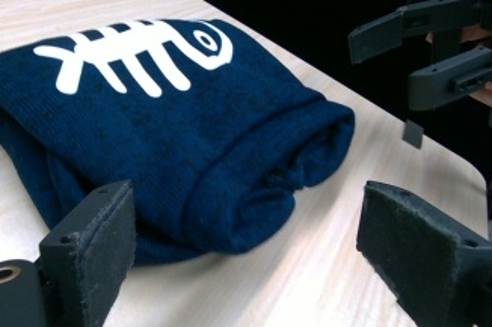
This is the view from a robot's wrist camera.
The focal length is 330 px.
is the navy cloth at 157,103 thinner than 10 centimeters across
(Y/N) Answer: N
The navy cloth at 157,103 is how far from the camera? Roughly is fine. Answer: 7 inches
